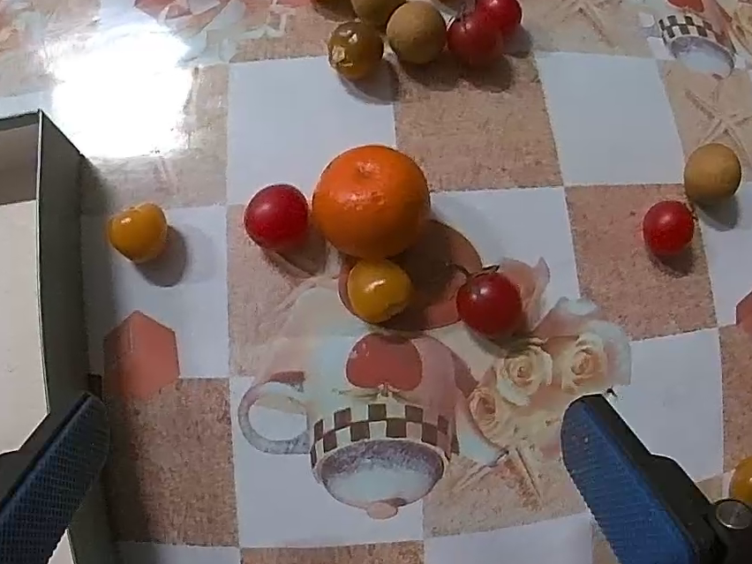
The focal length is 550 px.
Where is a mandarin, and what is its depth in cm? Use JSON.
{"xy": [372, 191], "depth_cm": 16.7}
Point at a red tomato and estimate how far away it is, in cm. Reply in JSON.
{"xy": [274, 215], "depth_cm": 18.1}
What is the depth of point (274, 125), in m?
0.209
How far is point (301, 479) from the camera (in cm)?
17.6
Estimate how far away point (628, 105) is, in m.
0.209
